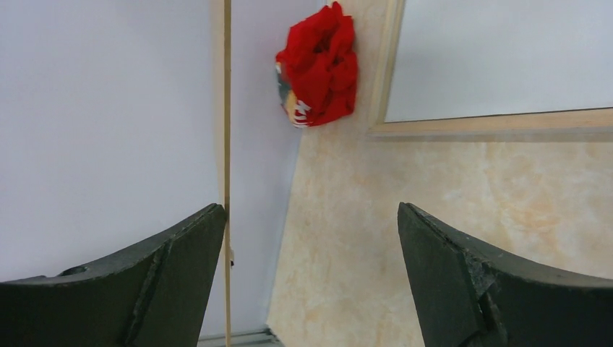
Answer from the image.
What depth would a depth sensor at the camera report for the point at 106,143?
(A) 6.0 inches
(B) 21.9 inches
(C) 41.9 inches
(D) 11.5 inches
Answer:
B
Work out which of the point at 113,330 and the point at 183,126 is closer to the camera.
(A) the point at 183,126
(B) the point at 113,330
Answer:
B
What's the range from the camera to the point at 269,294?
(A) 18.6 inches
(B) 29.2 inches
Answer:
B
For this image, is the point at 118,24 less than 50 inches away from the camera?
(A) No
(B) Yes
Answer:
B
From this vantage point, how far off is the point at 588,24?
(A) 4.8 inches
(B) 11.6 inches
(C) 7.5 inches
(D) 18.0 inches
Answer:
B
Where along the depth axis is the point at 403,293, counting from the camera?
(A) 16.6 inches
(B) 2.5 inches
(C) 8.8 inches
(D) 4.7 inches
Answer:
A
